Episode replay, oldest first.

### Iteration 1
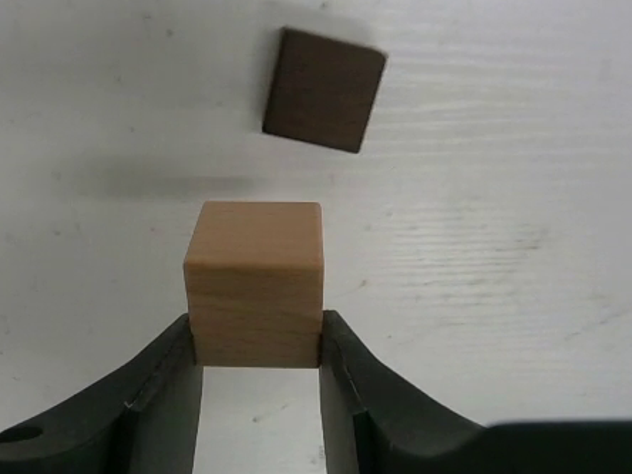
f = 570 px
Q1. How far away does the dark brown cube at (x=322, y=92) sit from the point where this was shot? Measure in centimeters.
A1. around 16.0 cm

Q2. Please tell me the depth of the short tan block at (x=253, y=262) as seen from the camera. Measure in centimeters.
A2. around 12.6 cm


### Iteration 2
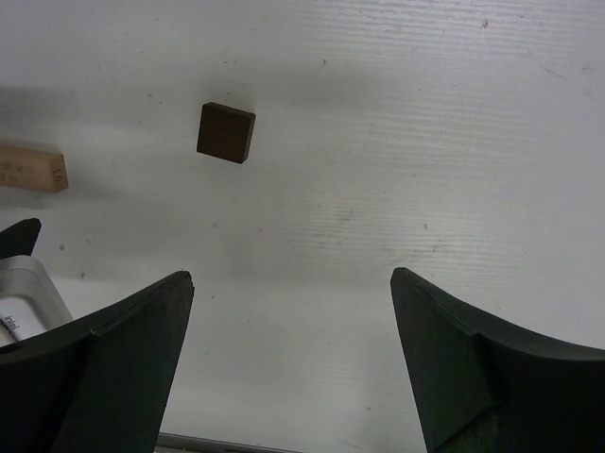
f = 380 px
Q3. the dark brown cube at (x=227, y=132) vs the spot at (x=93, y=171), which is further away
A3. the spot at (x=93, y=171)

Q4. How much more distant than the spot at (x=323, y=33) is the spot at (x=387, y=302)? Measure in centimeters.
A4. around 7.1 cm

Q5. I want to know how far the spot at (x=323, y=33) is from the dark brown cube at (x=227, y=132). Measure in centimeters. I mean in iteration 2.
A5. around 7.8 cm

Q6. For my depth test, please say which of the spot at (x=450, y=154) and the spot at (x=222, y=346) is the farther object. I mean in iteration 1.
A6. the spot at (x=450, y=154)


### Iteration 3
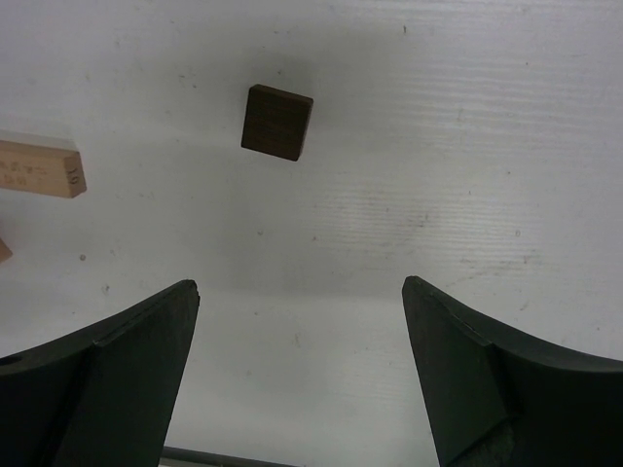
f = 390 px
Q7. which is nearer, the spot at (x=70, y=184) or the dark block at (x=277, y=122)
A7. the dark block at (x=277, y=122)

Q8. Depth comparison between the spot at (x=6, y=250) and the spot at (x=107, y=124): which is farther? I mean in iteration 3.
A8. the spot at (x=6, y=250)

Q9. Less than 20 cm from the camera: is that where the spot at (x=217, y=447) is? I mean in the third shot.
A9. no

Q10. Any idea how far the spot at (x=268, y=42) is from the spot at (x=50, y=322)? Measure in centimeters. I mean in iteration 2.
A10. around 17.5 cm

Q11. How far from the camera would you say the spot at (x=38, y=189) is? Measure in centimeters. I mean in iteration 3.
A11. around 22.0 cm

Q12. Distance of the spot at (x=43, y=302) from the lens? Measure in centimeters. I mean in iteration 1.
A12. around 19.2 cm

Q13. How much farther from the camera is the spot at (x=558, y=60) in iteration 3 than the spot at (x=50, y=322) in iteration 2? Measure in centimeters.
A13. 3.8 cm

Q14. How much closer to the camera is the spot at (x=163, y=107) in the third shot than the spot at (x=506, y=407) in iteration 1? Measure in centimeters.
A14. 3.2 cm

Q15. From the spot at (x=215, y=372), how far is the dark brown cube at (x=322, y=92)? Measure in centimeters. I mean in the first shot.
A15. around 11.3 cm

